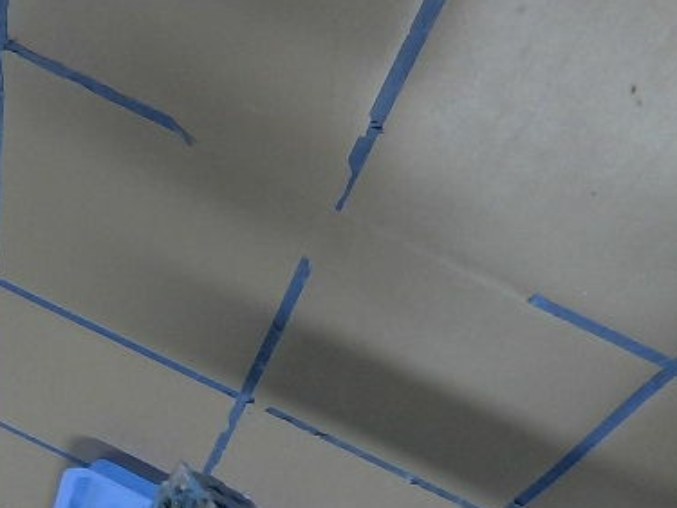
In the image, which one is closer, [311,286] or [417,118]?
[417,118]

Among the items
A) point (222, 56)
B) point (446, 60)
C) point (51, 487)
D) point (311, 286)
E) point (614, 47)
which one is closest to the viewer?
point (614, 47)

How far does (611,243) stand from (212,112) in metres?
0.25

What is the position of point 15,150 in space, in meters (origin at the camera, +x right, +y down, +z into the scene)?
(-0.231, -0.074, 0.585)

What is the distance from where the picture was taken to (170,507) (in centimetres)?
32.8

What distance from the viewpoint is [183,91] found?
1.673ft

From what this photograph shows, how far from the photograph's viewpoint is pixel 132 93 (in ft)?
1.71

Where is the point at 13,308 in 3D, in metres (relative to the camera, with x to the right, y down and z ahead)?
(-0.284, 0.047, 0.712)

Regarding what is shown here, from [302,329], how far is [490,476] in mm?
198

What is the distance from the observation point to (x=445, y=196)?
1.667ft

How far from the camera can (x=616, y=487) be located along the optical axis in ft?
2.10

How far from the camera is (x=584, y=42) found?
42.5cm

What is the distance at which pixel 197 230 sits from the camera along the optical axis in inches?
23.03

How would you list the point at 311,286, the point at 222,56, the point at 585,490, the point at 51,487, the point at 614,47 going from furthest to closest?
the point at 51,487, the point at 585,490, the point at 311,286, the point at 222,56, the point at 614,47

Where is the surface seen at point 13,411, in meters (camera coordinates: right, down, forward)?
(-0.334, 0.161, 0.833)

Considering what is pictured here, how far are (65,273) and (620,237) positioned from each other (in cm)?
41.7

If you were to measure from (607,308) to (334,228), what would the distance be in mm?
177

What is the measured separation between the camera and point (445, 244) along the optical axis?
0.53 meters

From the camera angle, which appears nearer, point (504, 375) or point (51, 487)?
point (504, 375)

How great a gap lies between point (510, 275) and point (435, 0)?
0.18 meters

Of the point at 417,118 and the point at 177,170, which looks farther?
the point at 177,170

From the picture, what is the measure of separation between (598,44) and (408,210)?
15.1 cm

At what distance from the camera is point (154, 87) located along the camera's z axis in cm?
51.5
